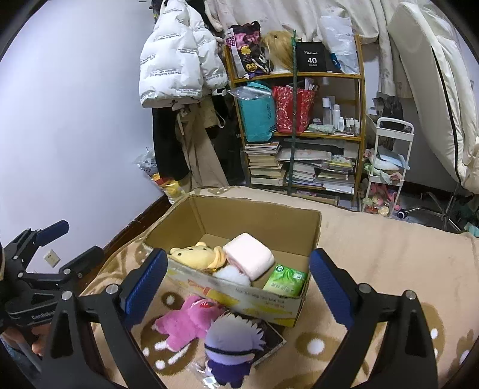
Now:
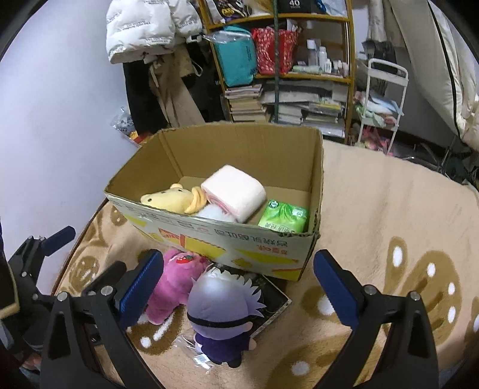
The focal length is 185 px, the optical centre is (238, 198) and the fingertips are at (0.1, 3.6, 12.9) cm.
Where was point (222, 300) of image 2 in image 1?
[233, 335]
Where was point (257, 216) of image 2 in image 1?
[266, 275]
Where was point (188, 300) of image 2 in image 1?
[206, 335]
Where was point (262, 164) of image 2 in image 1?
[274, 233]
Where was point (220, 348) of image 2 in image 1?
[227, 371]
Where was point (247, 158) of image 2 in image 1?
[262, 227]
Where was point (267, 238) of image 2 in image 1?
[271, 298]
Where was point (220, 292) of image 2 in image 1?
[232, 330]
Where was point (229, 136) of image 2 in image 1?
[248, 209]
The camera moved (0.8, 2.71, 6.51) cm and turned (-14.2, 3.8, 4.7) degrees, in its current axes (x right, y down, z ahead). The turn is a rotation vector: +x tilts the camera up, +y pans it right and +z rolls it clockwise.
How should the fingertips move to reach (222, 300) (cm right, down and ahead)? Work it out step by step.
In image 1: (233, 335)
Lens distortion: too large to triangulate
Depth ≈ 14.3 cm
Right of the camera ≈ -1.4 cm
Down from the camera ≈ 8.8 cm
From the fingertips = (right, down, depth) - fingertips = (-1.4, 8.8, 14.3) - (0.1, 3.6, 12.9) = (-1.5, 5.2, 1.4) cm
Would closing now pinch that exact spot? no
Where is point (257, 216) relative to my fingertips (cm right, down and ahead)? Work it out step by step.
In image 1: (266, 275)
Lens distortion: small
Without the rotation = (266, 275) rotated by (14.2, -3.8, -4.7) degrees = (256, 223)
Shift in y = 223 - 216 = 7 px, too small to triangulate
Depth ≈ 25.0 cm
Right of the camera = (x - centre x) * depth / focal length = (257 - 238) * 25.0 / 185 = 2.6 cm
Down from the camera = (y - centre y) * depth / focal length = (216 - 198) * 25.0 / 185 = 2.4 cm
From the fingertips = (right, down, depth) - fingertips = (2.6, 2.4, 25.0) - (0.1, 3.6, 12.9) = (2.5, -1.2, 12.1) cm
Would closing now pinch that exact spot? no
